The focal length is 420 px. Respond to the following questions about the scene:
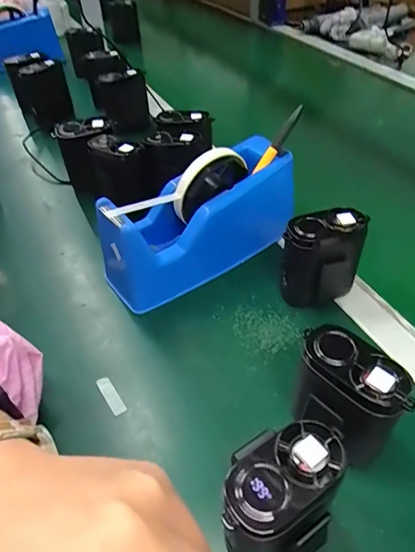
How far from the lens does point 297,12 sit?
1.250m

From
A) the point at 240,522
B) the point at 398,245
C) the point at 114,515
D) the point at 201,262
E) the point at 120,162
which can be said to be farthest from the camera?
the point at 398,245

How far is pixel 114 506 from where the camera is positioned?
13.1 centimetres

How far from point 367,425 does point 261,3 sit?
48.25 inches

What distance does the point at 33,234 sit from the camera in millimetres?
474

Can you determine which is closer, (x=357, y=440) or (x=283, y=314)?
(x=357, y=440)

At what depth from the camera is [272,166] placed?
0.415 m

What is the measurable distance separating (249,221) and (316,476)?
10.30 inches

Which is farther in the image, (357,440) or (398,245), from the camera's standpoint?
(398,245)

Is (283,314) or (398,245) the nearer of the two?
(283,314)

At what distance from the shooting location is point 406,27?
1.042 m

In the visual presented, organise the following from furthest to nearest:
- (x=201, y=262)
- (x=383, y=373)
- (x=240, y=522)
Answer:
(x=201, y=262) → (x=383, y=373) → (x=240, y=522)

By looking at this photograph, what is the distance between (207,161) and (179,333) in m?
0.160

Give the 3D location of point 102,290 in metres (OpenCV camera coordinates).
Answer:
(-0.103, 0.014, 0.415)

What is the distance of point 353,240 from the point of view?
34.7cm

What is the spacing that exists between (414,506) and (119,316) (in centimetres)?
27.6

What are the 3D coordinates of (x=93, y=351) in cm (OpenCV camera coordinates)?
(-10.1, 6.6, 37.3)

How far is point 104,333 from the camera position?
386 mm

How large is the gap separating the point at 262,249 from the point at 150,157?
168 mm

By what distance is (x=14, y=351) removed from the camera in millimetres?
282

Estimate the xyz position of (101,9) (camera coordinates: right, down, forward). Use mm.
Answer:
(-273, -690, 1090)

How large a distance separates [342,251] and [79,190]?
351 millimetres

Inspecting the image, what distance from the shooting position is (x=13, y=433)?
19.9 cm
